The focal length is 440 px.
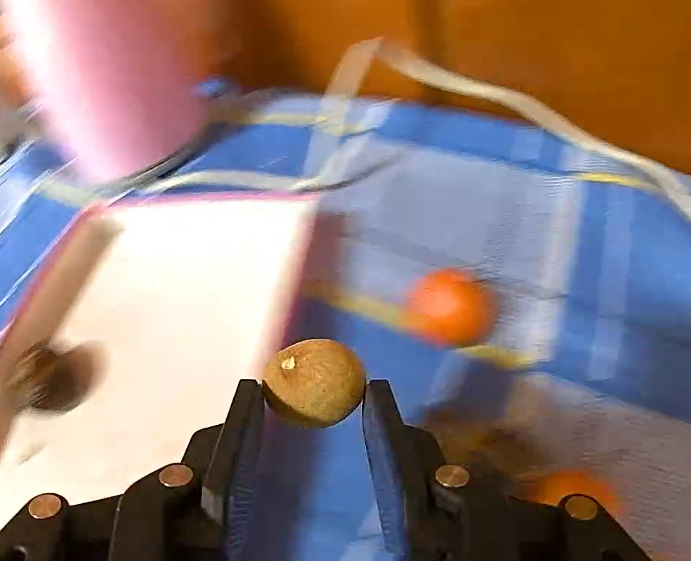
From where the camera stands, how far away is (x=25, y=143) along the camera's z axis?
1.750 ft

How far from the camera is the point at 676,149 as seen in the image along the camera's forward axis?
28.3cm

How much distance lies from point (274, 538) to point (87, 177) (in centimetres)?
35.1

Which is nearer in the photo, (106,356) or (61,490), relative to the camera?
(61,490)

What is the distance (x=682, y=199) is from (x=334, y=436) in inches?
11.41

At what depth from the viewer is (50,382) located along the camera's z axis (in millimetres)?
204

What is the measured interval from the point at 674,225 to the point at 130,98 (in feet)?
1.357

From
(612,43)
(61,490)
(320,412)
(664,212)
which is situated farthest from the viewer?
(612,43)

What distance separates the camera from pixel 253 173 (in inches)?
13.25

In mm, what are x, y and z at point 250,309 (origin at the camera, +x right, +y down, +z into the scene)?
(-54, 16, 244)

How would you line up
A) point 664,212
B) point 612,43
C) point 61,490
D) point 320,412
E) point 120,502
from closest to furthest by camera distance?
point 120,502 < point 320,412 < point 61,490 < point 664,212 < point 612,43

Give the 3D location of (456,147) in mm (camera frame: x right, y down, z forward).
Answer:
(87, -102, 322)

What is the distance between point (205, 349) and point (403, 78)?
0.297m

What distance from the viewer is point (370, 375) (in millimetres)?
217

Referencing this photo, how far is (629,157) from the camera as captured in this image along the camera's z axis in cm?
26.9

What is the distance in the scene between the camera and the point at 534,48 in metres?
0.297

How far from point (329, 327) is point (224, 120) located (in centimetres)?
27.1

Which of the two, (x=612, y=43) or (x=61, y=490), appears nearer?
(x=61, y=490)

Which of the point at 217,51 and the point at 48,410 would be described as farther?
the point at 217,51

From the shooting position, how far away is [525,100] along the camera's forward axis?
0.943ft

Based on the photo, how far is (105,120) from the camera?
305 mm

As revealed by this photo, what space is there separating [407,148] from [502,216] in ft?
0.324

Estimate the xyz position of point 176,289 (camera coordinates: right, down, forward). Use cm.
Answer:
(-10.6, 0.6, 26.3)
